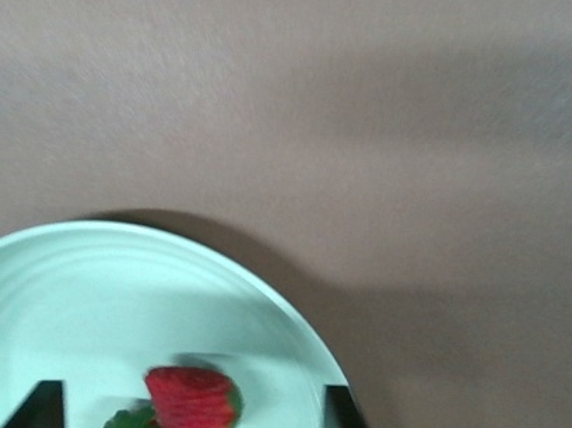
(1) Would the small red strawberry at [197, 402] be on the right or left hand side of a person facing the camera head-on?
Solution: Right.
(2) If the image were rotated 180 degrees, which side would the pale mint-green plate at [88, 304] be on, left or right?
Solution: Right.
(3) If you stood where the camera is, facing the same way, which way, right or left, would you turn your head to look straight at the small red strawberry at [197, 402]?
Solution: Left.
